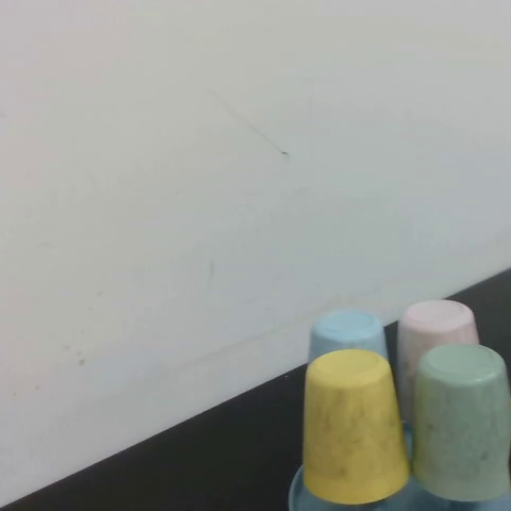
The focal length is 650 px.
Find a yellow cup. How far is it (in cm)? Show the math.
Position in the image: (355, 458)
Opposite edges: (305, 426), (401, 426)
Size in pixels = 401 - 305 = 96 px
True size ≈ 6.1 cm
Distance from the camera = focal length × true size / size in pixels = 650 × 6.1 / 96 = 41.3 cm
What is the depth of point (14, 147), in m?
0.51
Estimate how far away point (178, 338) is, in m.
0.64
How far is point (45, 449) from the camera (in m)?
0.57
